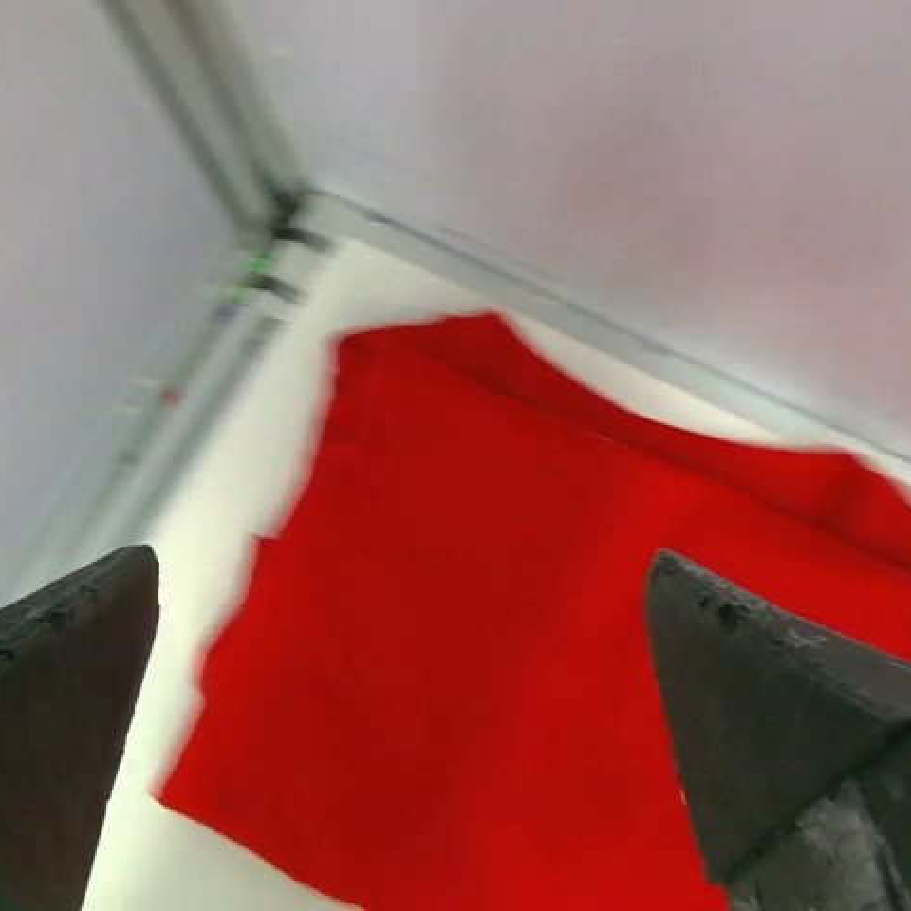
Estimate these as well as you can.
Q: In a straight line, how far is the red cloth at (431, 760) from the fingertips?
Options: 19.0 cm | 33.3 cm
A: 19.0 cm
